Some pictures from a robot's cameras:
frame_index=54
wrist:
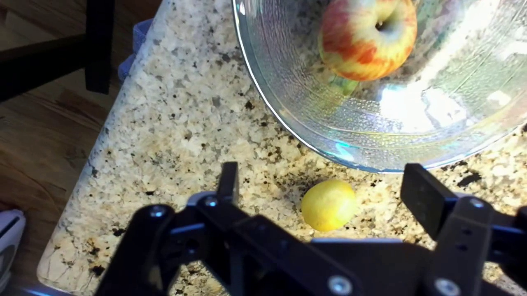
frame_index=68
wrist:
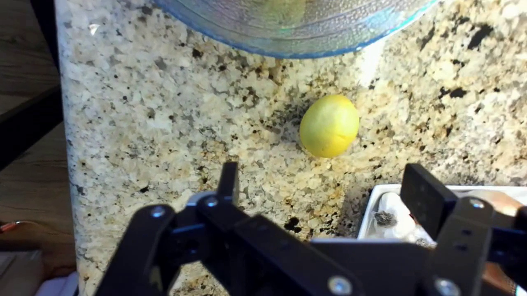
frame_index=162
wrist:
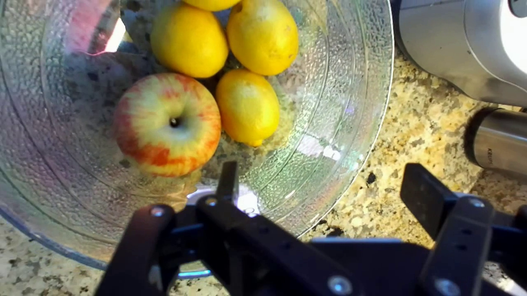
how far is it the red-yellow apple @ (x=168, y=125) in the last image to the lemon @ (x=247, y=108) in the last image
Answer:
2.6 inches
